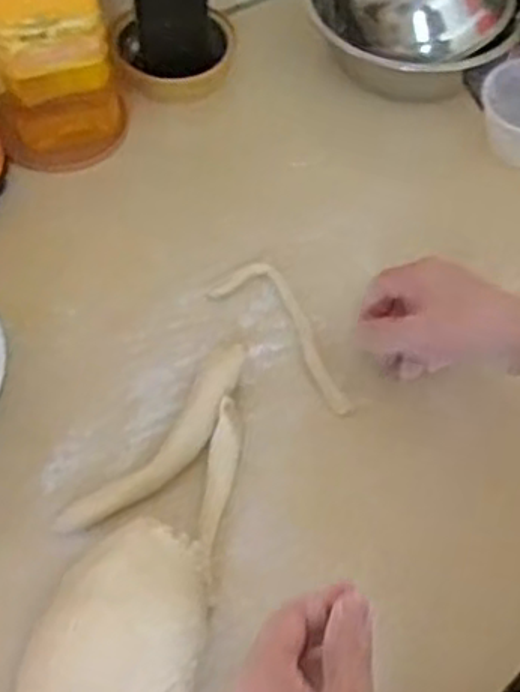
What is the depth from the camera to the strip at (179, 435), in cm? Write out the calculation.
Opposite edges: (244, 348), (69, 533)
Physical span across the view ≈ 15.5 cm
Apparent span = √((244 - 69)² + (533 - 348)²) = 255 px
Focal length ≈ 870 px
Distance = focal length · physical span / apparent span = 870 · 15.5 / 255 = 52.9 cm
